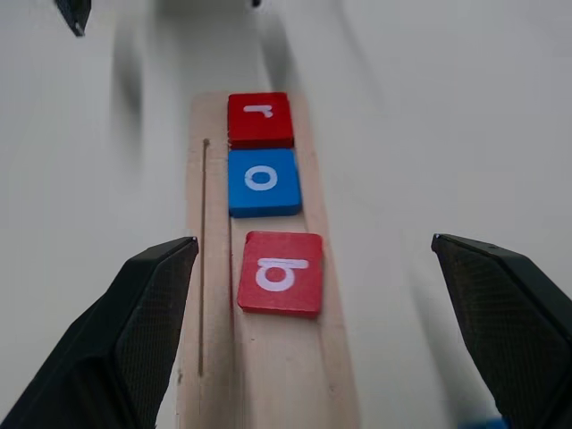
distance from camera to the spot at (x=178, y=105) (cm)? Answer in a sentence.
Answer: The photo places the spot at (x=178, y=105) at a depth of 18.0 centimetres.
How far is it from the spot at (x=288, y=258) over to the spot at (x=178, y=105) (cm)? Answer in a sentence.
Answer: The Euclidean distance from the spot at (x=288, y=258) to the spot at (x=178, y=105) measures 10.3 centimetres.
What depth does the camera see the spot at (x=261, y=306) at (cm)? Answer in a sentence.
Answer: Seen from the camera, the spot at (x=261, y=306) lies at a depth of 12.1 centimetres.
Given the spot at (x=162, y=33) and the spot at (x=197, y=127), return the one closer to the camera. Answer in a sentence.
Answer: Of the spot at (x=197, y=127) and the spot at (x=162, y=33), the one nearer the lens is the spot at (x=197, y=127).
